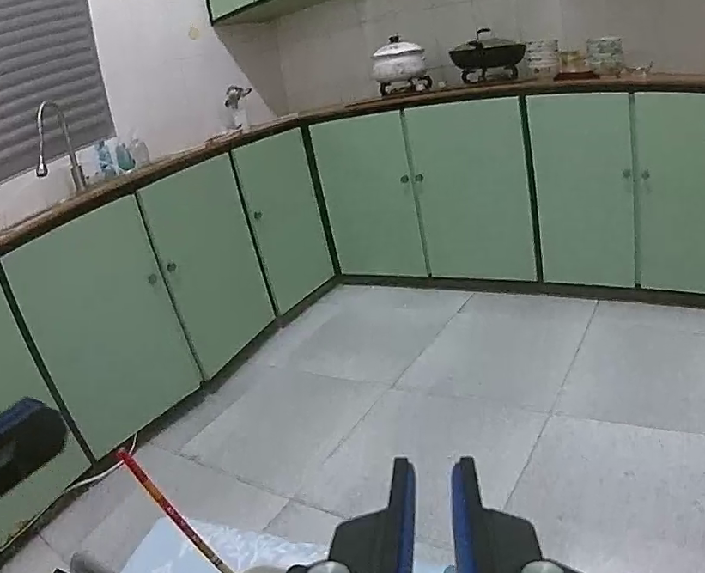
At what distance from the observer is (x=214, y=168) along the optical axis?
1787 mm

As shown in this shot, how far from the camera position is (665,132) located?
137.6 centimetres

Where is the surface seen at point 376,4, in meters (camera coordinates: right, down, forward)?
(0.071, -1.364, 2.288)

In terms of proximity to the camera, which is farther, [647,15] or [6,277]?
[647,15]

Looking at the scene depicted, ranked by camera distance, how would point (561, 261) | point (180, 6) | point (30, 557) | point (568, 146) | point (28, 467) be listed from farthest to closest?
1. point (180, 6)
2. point (561, 261)
3. point (568, 146)
4. point (30, 557)
5. point (28, 467)

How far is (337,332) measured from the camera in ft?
6.518

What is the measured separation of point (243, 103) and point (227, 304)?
1.186 meters

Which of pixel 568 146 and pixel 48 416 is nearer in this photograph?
pixel 48 416

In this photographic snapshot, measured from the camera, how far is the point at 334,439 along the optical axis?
1.397 metres

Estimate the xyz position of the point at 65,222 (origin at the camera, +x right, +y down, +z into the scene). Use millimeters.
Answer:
(-827, -200, 1347)

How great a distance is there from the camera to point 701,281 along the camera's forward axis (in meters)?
1.488

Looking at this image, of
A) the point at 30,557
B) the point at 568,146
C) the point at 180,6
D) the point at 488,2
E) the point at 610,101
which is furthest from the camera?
the point at 180,6

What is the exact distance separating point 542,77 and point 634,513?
4.648ft

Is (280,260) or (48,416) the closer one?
(48,416)

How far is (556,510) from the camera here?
0.974 meters

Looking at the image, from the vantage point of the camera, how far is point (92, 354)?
4.706 ft

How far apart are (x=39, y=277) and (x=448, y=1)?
6.382 feet

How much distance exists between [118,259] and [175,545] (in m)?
1.201

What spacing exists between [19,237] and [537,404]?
1.490 meters

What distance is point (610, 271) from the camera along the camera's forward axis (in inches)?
66.19

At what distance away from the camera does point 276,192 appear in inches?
81.01

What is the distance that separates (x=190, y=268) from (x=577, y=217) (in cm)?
131.4

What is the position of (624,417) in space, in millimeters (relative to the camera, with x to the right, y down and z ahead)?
(679, 322, 1164)
